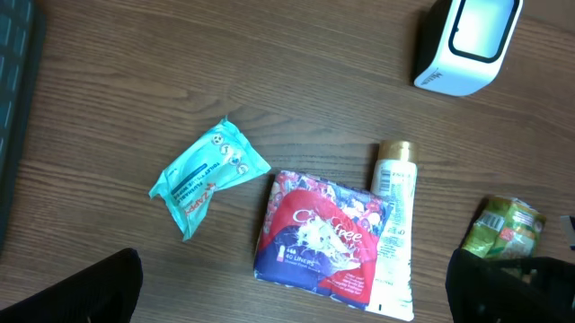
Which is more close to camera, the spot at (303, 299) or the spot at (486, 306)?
spot at (486, 306)
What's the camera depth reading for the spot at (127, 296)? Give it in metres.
0.086
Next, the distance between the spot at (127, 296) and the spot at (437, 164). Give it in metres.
0.410
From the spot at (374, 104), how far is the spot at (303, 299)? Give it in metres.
0.269
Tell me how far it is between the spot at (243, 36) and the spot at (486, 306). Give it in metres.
0.378
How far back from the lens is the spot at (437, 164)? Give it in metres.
0.404
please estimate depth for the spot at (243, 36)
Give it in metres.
0.376
